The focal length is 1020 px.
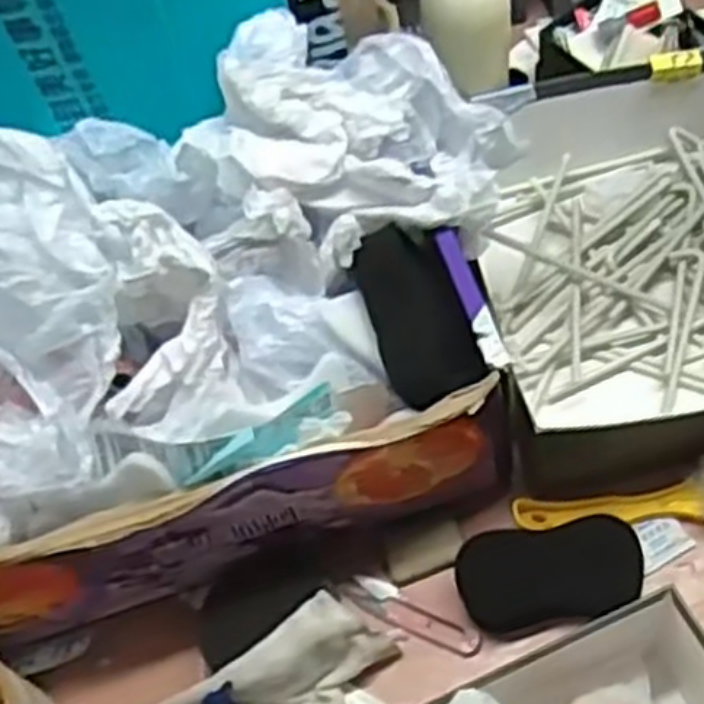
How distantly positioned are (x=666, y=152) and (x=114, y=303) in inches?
18.97

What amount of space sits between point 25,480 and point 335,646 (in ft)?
0.680

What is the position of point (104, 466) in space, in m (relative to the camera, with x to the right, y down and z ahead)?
(-0.141, 0.069, 0.628)

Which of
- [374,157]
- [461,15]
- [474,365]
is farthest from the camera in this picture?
[461,15]

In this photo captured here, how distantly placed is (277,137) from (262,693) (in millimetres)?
351

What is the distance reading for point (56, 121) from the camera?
0.759 m

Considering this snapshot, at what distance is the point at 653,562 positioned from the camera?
2.246 ft

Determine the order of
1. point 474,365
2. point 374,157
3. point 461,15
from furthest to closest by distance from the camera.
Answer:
point 461,15 → point 374,157 → point 474,365

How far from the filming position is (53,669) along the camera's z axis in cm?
70.9

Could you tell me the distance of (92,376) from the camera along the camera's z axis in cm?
65.9

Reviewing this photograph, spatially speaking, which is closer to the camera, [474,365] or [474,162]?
[474,365]

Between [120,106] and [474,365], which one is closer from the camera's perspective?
[474,365]

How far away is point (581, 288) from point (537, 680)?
317 mm

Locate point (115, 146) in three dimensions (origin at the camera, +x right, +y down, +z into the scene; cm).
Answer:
(-14.5, -12.6, 72.9)

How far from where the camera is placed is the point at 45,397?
2.137 ft

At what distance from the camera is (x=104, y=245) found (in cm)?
66.2

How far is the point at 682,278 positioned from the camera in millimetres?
795

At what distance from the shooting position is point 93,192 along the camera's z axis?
2.367 feet

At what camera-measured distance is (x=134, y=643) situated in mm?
725

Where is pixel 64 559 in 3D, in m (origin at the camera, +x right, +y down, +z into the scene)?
(-0.165, 0.124, 0.630)

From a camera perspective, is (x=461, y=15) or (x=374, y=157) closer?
(x=374, y=157)

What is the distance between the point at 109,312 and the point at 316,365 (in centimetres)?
12.2

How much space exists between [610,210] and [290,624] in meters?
0.431
